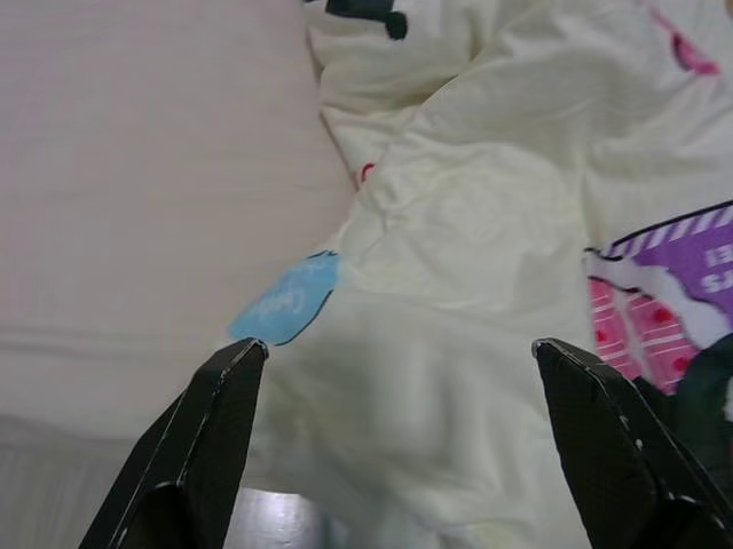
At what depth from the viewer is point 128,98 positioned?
39.9cm

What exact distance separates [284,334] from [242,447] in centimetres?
17.8

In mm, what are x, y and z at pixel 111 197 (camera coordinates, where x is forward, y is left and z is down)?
(364, 202, -60)

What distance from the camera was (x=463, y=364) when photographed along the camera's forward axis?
264mm

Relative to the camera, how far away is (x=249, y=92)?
0.412 meters

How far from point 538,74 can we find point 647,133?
79mm

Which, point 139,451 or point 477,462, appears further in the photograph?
point 477,462

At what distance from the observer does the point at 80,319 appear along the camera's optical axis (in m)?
0.331

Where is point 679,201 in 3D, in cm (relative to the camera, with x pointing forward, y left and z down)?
(28.3, -19.0, -4.4)

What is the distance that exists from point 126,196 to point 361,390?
0.249 m

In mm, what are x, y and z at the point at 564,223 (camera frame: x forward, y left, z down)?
(307, -129, -33)

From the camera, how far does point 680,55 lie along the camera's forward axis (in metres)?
0.281

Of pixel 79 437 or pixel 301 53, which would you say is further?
pixel 301 53

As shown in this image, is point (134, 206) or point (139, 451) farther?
point (134, 206)

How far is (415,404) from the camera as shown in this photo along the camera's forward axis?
0.259 metres

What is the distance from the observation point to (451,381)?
261mm

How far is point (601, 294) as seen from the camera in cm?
28.6

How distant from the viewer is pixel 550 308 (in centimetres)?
28.0

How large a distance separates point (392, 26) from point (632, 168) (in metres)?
0.187

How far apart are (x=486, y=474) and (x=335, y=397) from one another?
92 mm

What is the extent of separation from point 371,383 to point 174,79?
32.6cm

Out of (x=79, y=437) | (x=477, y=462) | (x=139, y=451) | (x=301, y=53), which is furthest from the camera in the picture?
(x=301, y=53)

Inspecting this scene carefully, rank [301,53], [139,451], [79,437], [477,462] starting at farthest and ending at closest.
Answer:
[301,53] → [79,437] → [477,462] → [139,451]
